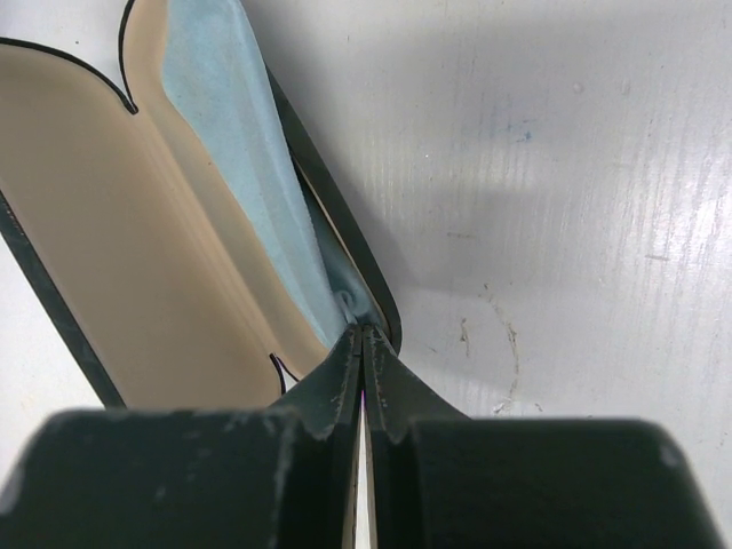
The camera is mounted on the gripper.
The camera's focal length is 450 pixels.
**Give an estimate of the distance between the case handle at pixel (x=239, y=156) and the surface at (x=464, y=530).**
No case handle visible

**Is a light-blue cloth in the frame?**
Yep

